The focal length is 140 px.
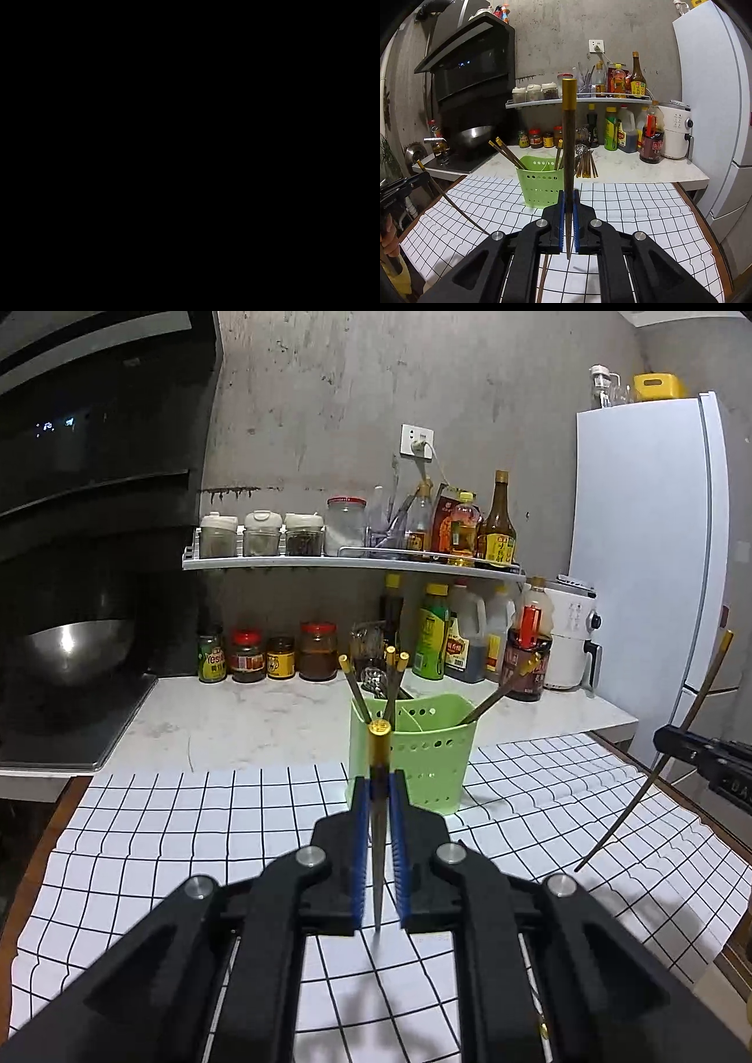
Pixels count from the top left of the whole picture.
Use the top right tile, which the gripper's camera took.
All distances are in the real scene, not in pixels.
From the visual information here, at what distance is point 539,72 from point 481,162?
629mm

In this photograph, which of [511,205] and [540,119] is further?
[540,119]

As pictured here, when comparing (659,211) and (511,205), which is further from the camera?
(511,205)

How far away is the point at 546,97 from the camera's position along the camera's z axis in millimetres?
727

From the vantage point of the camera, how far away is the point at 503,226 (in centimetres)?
32.7

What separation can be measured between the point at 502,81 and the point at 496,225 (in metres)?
0.824

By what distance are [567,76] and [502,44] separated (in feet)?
1.650

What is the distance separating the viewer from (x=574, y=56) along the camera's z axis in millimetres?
676

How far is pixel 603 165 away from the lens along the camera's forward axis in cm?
63.0

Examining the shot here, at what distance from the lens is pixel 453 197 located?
1.356ft

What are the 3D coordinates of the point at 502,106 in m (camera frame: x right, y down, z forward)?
(-0.437, -0.348, 0.828)

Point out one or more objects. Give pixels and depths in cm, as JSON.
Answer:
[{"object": "white air fryer", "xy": [677, 133], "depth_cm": 55.4}, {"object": "green perforated holder", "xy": [540, 181], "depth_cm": 35.6}, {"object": "loose chopstick", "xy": [543, 279], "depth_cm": 19.7}]

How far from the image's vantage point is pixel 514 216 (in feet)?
1.190

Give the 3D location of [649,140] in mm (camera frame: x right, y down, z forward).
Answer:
(370, -88, 574)

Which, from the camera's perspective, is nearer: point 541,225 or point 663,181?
point 541,225

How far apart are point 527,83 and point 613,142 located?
0.632m

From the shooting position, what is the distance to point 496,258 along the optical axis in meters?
0.050

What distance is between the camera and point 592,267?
223mm
